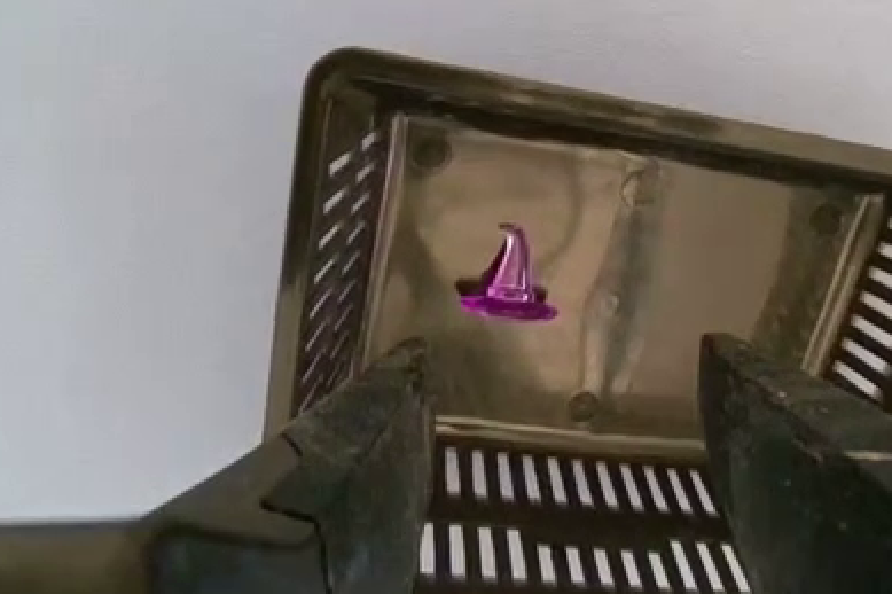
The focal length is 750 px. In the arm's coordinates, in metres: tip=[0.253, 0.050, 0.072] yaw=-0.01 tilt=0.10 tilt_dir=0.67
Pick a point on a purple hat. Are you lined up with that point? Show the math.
Purple hat: pixel (510, 276)
Going straight down, the gripper lands at: (515, 249)
Error right in the picture ~ -0.001 m
Error up in the picture ~ -0.007 m
Picture right, in the arm's axes = (cos(yaw), sin(yaw)) = (cos(-0.01), sin(-0.01)) = (1.000, -0.010)
Picture up, in the arm's axes = (-sin(yaw), cos(yaw)) = (0.010, 1.000)
Move = error right * picture right + error up * picture up = -0.001 * (1.000, -0.010) + (-0.007) * (0.010, 1.000) = (-0.001, -0.007) m
New position = tip + move = (0.253, 0.050) + (-0.001, -0.007) = (0.252, 0.043) m
Length of the move = sqrt((-0.001)**2 + (-0.007)**2) = 0.007 m
Lined up (within 0.02 m)? 0.007 < 0.02, so yes
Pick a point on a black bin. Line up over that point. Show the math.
Black bin: pixel (682, 329)
Going straight down, the gripper lands at: (515, 249)
Error right in the picture ~ 0.044 m
Error up in the picture ~ -0.024 m
Picture right, in the arm's axes = (cos(yaw), sin(yaw)) = (cos(-0.01), sin(-0.01)) = (1.000, -0.010)
Picture up, in the arm's axes = (-sin(yaw), cos(yaw)) = (0.010, 1.000)
Move = error right * picture right + error up * picture up = 0.044 * (1.000, -0.010) + (-0.024) * (0.010, 1.000) = (0.044, -0.024) m
New position = tip + move = (0.253, 0.050) + (0.044, -0.024) = (0.297, 0.026) m
Length of the move = sqrt(0.044**2 + (-0.024)**2) = 0.050 m
Lined up to begin with (within 0.02 m)? 0.050 >= 0.02, so no
